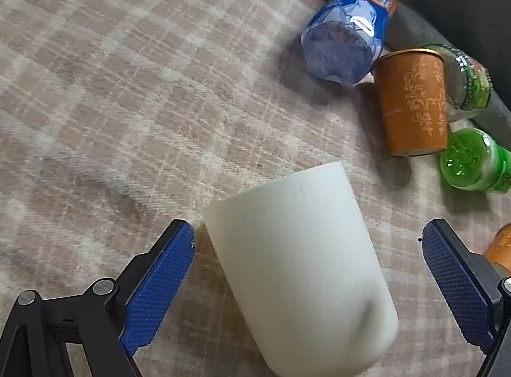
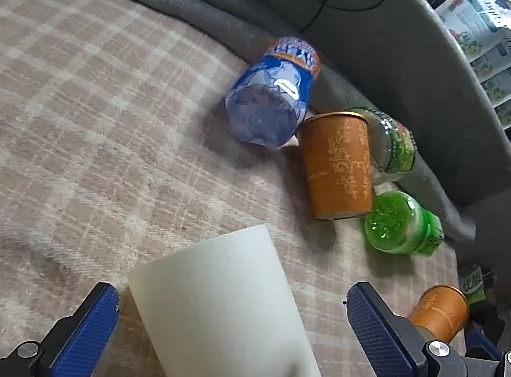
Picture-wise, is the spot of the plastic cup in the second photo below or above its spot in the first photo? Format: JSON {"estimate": "below"}
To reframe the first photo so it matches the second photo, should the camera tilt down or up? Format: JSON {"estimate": "up"}
